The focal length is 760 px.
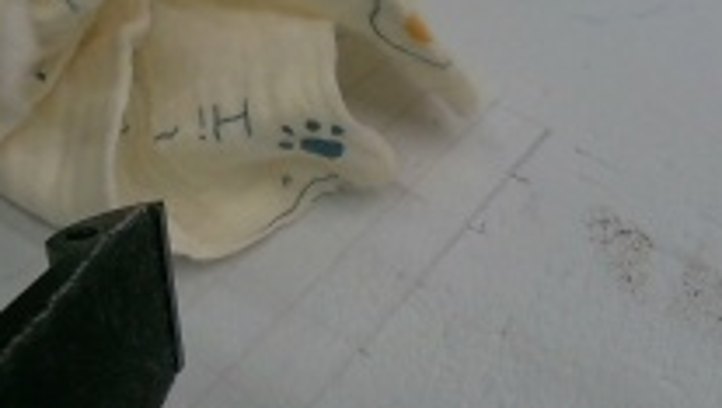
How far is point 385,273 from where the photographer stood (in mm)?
188

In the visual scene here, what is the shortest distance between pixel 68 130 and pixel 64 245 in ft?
0.385

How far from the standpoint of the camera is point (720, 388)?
16.6 cm

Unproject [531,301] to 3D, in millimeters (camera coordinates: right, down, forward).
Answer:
(42, 24, 182)

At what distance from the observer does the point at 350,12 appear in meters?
0.194

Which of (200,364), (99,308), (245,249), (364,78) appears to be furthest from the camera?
(364,78)

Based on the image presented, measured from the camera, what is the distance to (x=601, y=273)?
0.617 ft

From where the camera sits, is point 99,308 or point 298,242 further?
point 298,242

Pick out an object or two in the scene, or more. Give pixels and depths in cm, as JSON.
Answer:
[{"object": "cloth", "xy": [186, 54], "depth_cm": 19.7}]

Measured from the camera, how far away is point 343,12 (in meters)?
0.194

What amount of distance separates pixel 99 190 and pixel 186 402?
0.056 metres

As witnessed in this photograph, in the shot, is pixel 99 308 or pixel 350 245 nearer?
pixel 99 308

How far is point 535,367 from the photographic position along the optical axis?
6.67 inches

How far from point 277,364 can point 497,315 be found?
0.172 ft

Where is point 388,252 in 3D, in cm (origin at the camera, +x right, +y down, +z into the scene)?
(0.7, 1.2, 19.2)

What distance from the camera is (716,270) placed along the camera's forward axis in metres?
0.189

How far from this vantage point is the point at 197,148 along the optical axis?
0.196m
